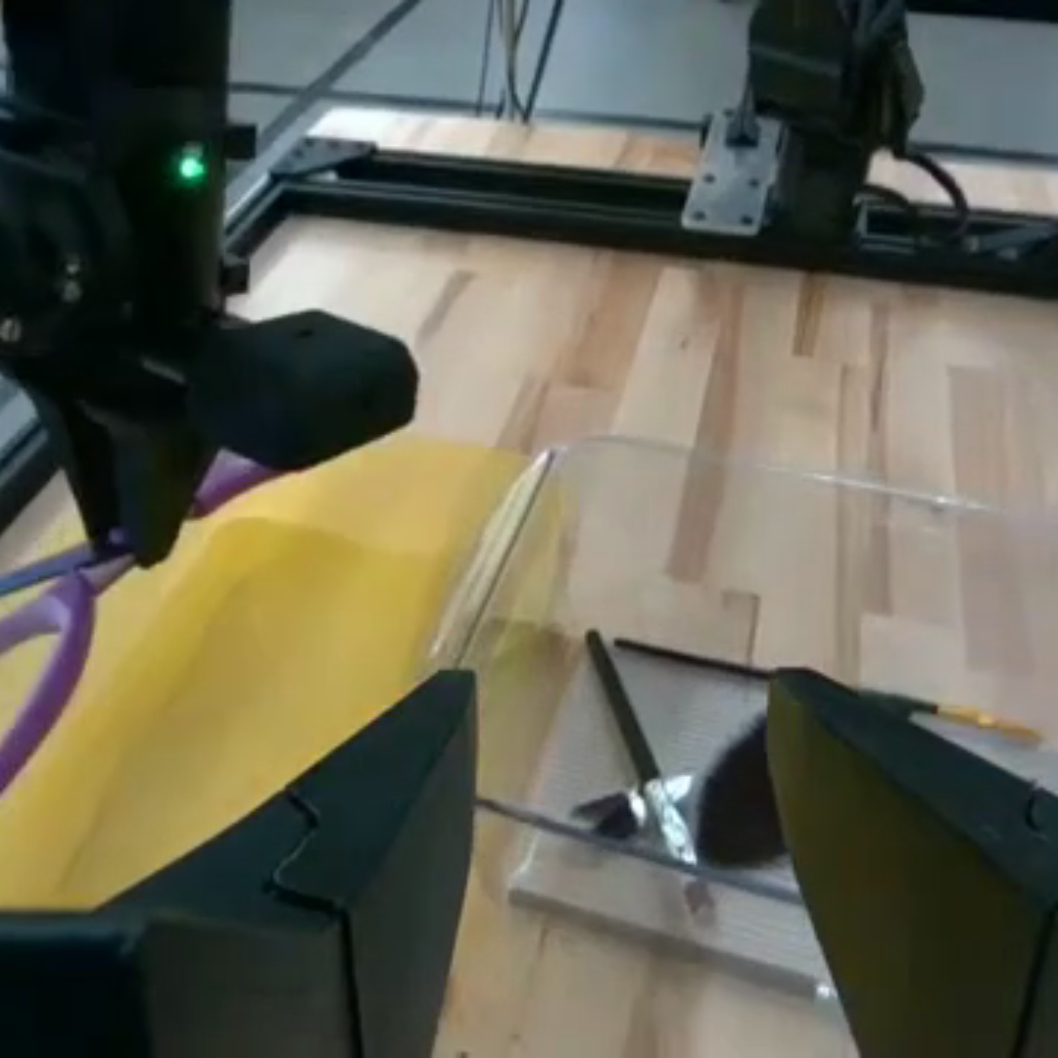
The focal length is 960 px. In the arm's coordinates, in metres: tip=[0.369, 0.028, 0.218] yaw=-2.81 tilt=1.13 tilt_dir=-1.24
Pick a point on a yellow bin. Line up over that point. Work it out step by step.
Yellow bin: at (268, 633)
Going straight down, the gripper lands: below the picture
Offset right in the picture ≈ -0.135 m
Offset up in the picture ≈ 0.204 m
Picture right, in the arm's axes = (cos(yaw), sin(yaw)) = (cos(-2.81), sin(-2.81)) = (-0.946, -0.326)
Picture up, in the arm's axes = (-sin(yaw), cos(yaw)) = (0.326, -0.946)
Move = offset right · picture right + offset up · picture up = -0.135 · (-0.946, -0.326) + 0.204 · (0.326, -0.946) = (0.194, -0.149) m
New position = tip + move = (0.369, 0.028) + (0.194, -0.149) = (0.563, -0.121) m
Distance to move = √(0.194² + (-0.149)²) = 0.245 m
Lined up to begin with (within 0.02 m)? 0.245 ≥ 0.02, so no
